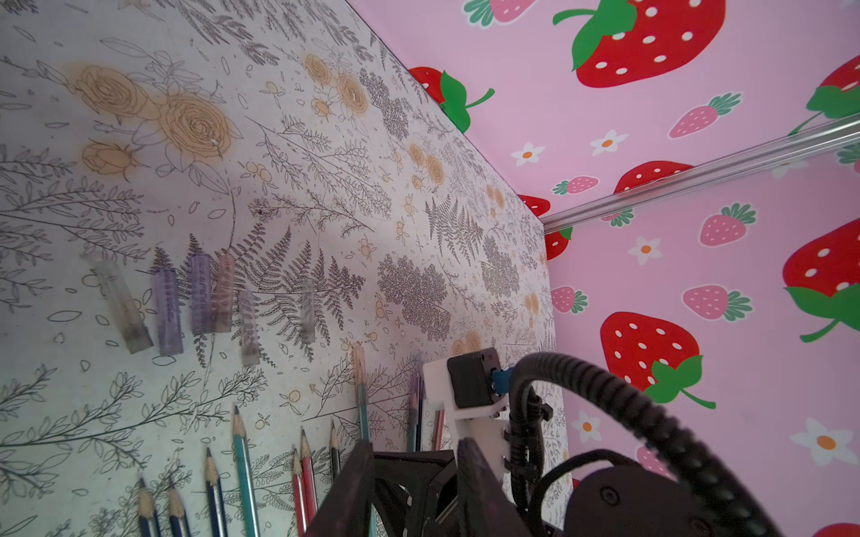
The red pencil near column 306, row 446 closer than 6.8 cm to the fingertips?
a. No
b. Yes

a. No

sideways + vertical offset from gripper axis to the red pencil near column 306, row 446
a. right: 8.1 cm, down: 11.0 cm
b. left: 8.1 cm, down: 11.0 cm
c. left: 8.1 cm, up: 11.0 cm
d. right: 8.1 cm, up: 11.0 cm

b. left: 8.1 cm, down: 11.0 cm

